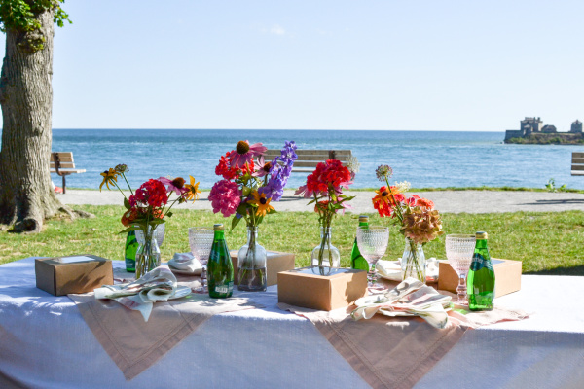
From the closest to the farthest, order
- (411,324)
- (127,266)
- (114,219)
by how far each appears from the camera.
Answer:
1. (411,324)
2. (127,266)
3. (114,219)

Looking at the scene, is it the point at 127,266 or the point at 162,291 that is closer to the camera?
the point at 162,291

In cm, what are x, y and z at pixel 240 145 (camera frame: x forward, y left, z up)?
(202, 17, 16)

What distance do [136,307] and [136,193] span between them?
18.0 inches

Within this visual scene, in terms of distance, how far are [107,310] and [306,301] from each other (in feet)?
2.03

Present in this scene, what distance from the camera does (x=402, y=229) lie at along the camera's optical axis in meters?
2.04

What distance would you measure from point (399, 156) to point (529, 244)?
128 ft

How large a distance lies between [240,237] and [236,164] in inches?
190

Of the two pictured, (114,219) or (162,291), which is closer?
(162,291)

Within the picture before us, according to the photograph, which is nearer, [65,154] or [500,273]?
[500,273]

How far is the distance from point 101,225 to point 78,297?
561cm

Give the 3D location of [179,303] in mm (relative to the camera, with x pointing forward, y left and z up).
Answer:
(1915, 350, -341)

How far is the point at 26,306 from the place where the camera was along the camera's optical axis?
6.43 feet

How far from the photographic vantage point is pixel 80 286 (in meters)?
2.08

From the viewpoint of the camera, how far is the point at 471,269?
187 centimetres

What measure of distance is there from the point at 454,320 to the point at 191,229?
0.95 metres

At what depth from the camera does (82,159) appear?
40000 mm

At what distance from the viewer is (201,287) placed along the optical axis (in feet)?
6.96

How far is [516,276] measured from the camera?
213cm

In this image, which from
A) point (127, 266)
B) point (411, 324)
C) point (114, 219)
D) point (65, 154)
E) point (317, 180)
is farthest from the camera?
point (65, 154)

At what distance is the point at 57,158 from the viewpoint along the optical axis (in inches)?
486

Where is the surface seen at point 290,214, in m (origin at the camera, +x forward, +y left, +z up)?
(8.27, 0.02, -0.27)

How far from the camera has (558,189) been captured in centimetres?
1146
